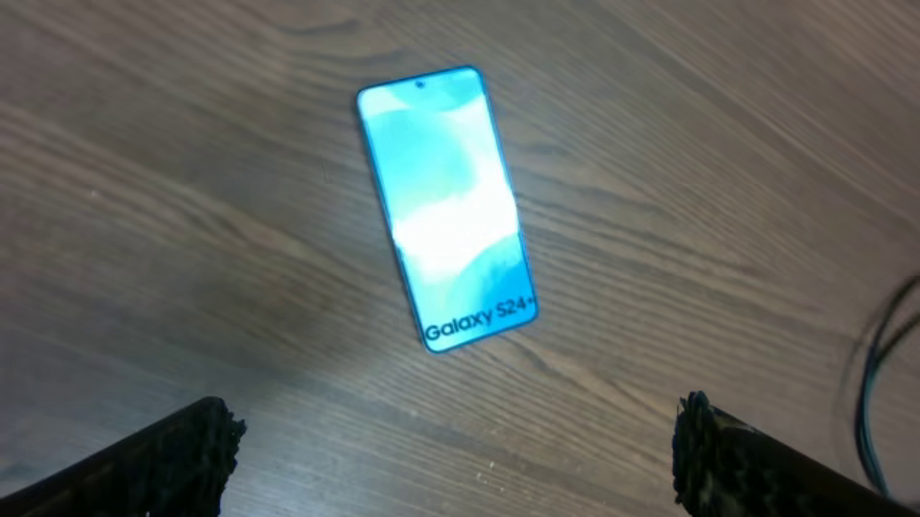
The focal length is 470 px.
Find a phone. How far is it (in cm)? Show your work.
Location: (447, 208)
Endpoints: (415, 77), (483, 337)
Span in the image = √((483 - 415)² + (337 - 77)²) = 269 px
True span ≈ 15.6 cm
Depth = focal length · true span / span in the image = 470 · 15.6 / 269 = 27.3 cm
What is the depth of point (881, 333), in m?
0.387
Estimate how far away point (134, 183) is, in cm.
23.6
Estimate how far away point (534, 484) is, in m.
0.314
